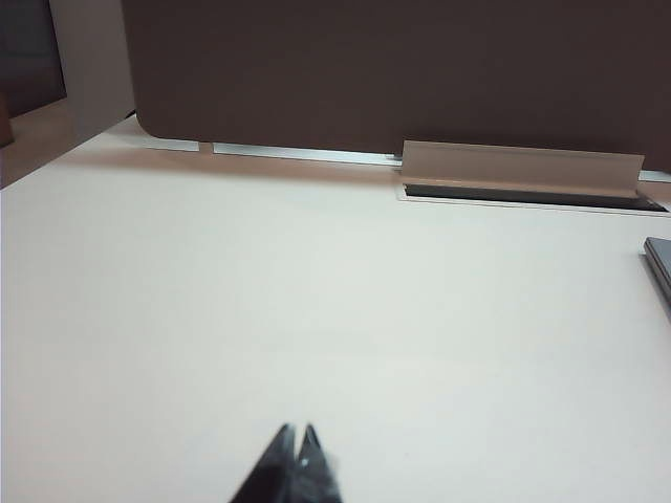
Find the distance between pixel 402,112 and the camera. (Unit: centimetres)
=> 73.3
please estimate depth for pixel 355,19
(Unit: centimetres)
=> 66.9
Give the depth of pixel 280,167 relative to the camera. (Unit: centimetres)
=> 75.0
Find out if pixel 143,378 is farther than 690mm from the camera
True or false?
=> False
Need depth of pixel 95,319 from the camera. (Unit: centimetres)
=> 38.3
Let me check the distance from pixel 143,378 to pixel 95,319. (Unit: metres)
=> 0.089
